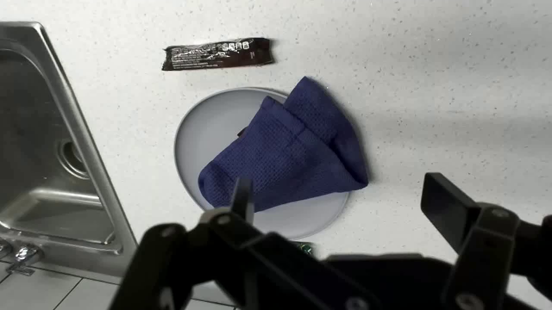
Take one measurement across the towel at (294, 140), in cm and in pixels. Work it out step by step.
True size ~ 18.4 cm
Endpoints: (213, 159), (352, 128)
Apparent size = sqrt((352 - 213)**2 + (159 - 128)**2) = 142 px
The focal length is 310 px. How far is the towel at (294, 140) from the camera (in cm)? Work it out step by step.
Depth = focal length * true size / apparent size = 310 * 18.4 / 142 = 40.2 cm
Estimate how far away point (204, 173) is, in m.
0.415
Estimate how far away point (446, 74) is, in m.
0.345
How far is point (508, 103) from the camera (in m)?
0.346
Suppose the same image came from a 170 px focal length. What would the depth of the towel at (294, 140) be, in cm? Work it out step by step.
Depth = focal length * true size / apparent size = 170 * 18.4 / 142 = 22.0 cm
